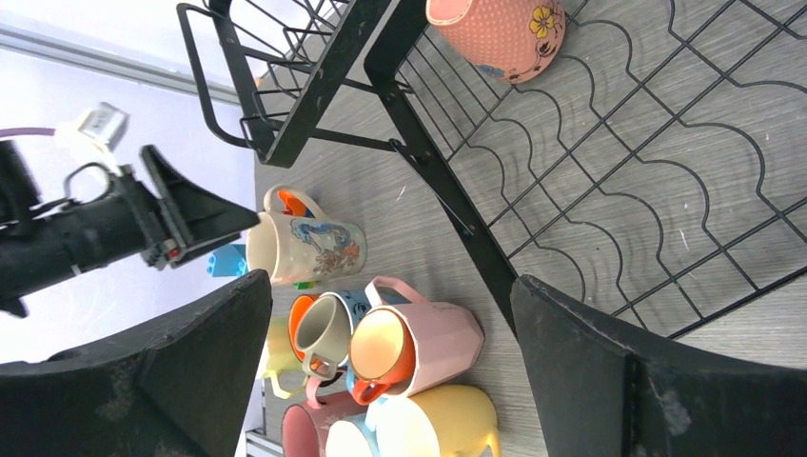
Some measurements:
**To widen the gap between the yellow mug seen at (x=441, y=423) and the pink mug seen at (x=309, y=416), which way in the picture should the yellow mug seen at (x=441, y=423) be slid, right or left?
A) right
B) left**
A

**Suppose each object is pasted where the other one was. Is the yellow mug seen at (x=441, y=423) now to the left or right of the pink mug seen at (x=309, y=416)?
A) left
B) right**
A

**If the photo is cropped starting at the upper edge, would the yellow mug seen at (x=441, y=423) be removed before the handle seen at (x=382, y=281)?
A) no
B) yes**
A

